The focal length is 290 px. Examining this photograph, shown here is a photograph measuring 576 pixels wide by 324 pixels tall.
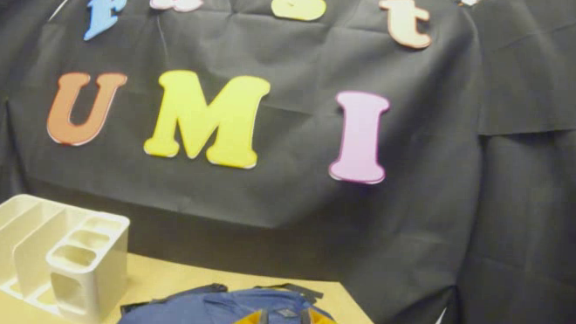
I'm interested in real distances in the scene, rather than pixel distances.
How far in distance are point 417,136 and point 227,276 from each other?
0.760 meters

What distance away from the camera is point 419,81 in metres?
0.813

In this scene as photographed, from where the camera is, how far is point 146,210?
2.535 feet

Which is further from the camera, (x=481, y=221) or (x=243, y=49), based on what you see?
(x=243, y=49)

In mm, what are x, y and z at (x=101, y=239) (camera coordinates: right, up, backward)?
(-389, -165, -484)

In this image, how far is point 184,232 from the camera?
78.3cm

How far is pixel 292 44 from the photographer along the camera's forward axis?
34.80 inches

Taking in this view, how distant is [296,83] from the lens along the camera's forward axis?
0.860m

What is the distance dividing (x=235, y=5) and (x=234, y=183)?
0.732 meters

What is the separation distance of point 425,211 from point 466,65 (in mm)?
613

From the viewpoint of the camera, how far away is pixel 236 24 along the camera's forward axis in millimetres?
881

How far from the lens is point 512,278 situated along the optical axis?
0.534 meters

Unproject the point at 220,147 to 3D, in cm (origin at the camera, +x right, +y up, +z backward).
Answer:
(-19.4, 5.4, -82.1)

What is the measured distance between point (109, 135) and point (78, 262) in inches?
20.02

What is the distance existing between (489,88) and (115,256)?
1.174 metres

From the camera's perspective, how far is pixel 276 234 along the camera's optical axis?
0.797 metres

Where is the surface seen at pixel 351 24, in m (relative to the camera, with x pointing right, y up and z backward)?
(0.219, 0.561, -0.898)

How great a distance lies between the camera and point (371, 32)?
0.881m

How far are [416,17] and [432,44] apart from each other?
0.148 metres
